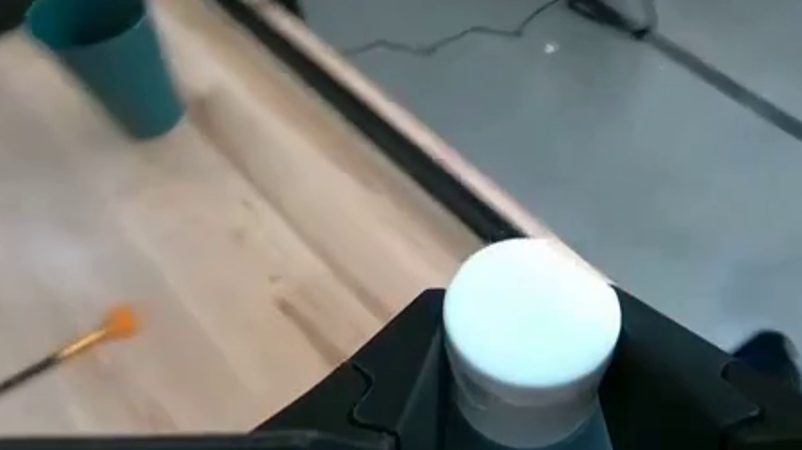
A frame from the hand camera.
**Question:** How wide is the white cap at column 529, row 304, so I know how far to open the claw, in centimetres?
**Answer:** 2.4 cm, roughly.

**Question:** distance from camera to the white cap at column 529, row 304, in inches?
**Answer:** 3.4 in.

